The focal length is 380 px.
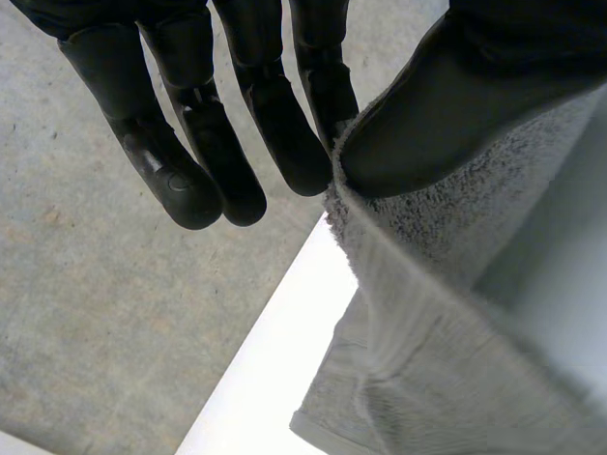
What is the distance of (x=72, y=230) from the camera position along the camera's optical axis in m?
0.651

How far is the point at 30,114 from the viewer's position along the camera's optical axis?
2.105 feet

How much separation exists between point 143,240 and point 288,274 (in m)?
0.283

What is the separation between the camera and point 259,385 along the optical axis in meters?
0.564

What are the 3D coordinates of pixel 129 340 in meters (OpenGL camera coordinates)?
(-0.311, -0.202, -0.670)

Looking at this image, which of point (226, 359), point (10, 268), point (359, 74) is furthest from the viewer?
point (359, 74)

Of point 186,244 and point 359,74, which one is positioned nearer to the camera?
point 186,244

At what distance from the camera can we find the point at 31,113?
0.642m

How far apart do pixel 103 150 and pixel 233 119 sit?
0.249 meters

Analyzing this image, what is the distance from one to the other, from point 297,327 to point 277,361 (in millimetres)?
58

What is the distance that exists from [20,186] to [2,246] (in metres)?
0.103

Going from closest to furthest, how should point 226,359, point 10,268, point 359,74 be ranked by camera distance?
point 10,268 < point 226,359 < point 359,74

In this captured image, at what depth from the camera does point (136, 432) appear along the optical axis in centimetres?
66.4

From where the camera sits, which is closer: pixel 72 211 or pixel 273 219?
pixel 72 211

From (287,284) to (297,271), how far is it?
3.2cm

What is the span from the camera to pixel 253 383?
1.918 ft

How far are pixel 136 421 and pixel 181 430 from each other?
0.264 ft

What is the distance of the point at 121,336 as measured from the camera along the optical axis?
0.666 metres

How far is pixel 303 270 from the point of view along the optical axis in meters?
0.702

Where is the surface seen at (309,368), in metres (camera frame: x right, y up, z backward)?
(0.008, -0.179, -0.478)

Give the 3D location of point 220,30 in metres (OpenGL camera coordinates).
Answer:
(-0.169, 0.404, -0.774)

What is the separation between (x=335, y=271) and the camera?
582 millimetres

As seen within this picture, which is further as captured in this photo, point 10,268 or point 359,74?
point 359,74
